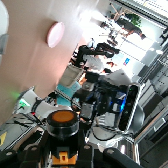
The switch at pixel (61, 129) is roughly 34 mm across.
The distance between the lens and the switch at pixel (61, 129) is 134 mm.
